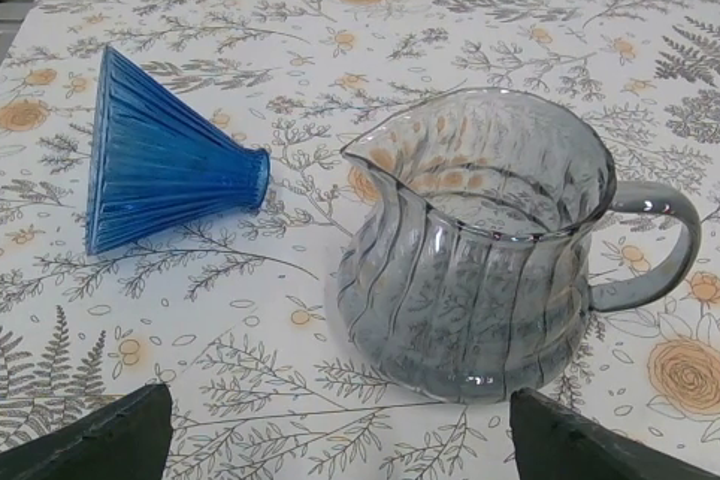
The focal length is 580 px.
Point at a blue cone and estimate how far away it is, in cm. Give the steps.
Pixel: (165, 171)
Opposite edges: (91, 149), (267, 162)
Apparent size = sqrt((267 - 91)^2 + (162 - 149)^2) = 176 px
True size ≈ 8.1 cm
Distance from the camera = focal length * true size / apparent size = 580 * 8.1 / 176 = 26.7 cm
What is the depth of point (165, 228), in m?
0.289
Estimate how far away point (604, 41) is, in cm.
40.6
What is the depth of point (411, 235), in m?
0.198
